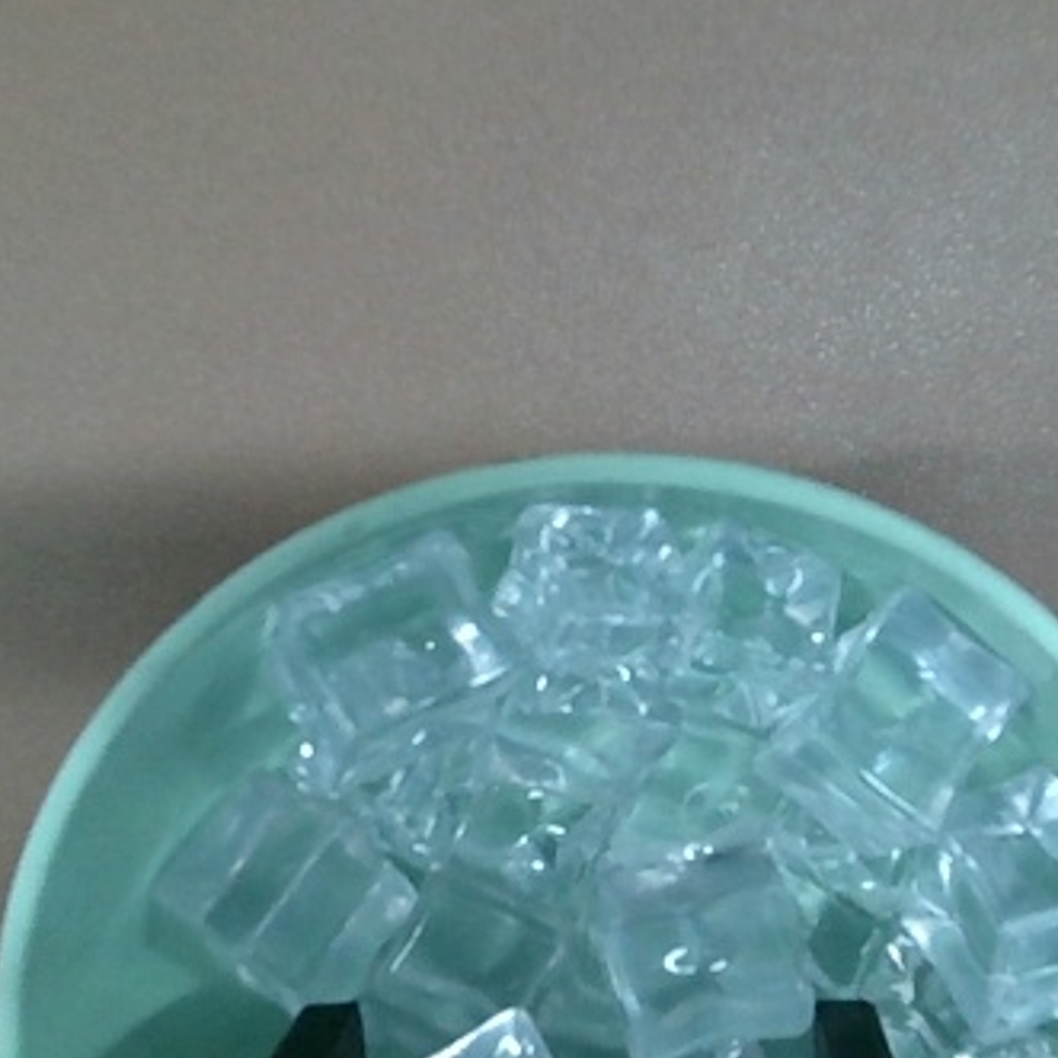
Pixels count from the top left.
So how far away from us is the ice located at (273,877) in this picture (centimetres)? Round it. 16 cm
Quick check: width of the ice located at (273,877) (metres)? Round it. 0.03 m
